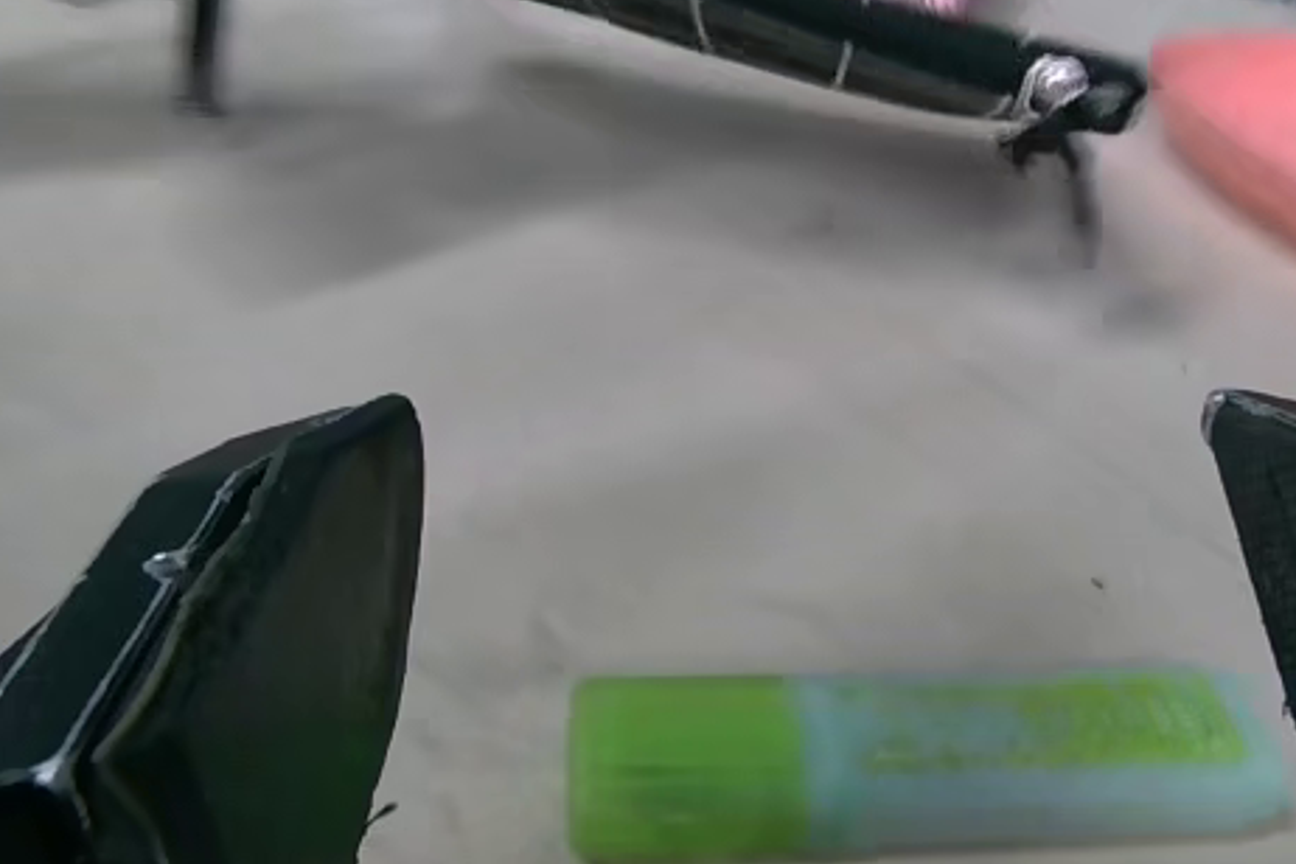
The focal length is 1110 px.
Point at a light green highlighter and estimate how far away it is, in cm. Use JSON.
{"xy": [688, 770], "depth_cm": 16.5}
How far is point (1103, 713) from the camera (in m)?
0.178
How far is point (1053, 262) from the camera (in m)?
0.314
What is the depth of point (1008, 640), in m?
0.196
